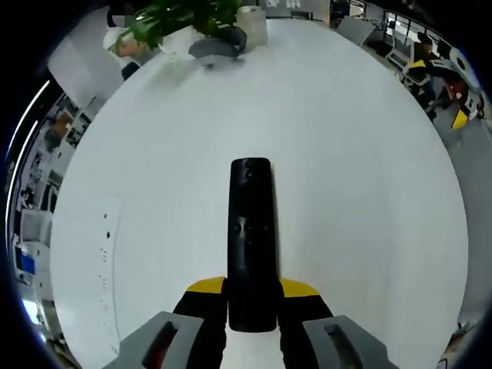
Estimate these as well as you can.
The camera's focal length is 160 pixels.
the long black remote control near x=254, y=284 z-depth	10.2 centimetres.
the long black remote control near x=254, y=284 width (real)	3.7 centimetres.
